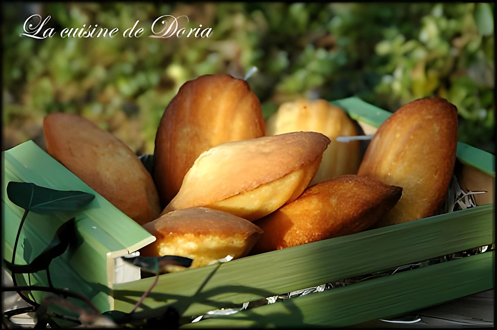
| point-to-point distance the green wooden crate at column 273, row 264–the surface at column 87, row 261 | 6.8 cm |
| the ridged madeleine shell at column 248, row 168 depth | 31.5 cm |
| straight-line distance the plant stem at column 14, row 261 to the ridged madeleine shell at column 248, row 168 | 9.9 cm |
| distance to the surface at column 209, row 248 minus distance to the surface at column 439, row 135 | -5.8 cm |
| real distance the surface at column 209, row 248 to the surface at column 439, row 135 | 12.0 cm |
